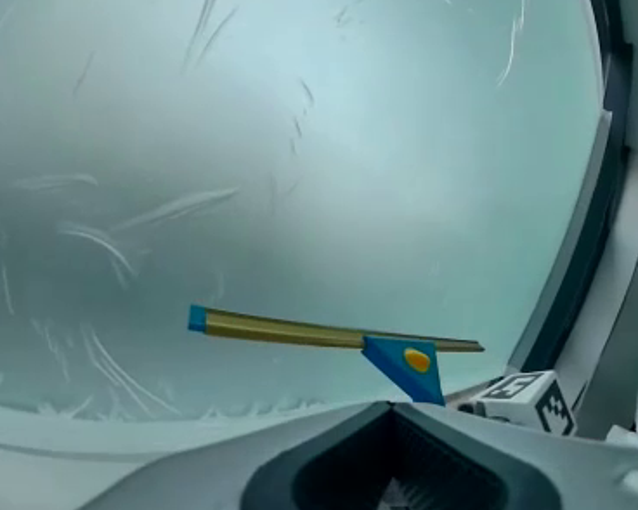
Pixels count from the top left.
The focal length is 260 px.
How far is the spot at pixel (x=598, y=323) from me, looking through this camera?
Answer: 103.1 cm
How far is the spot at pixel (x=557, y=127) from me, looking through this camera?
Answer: 42.3 cm
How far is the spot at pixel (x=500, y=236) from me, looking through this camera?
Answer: 41.5 cm
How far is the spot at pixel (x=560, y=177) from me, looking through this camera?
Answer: 52.2 cm
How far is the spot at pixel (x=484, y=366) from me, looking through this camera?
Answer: 62.5 cm
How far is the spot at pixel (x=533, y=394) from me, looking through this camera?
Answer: 14.1 cm
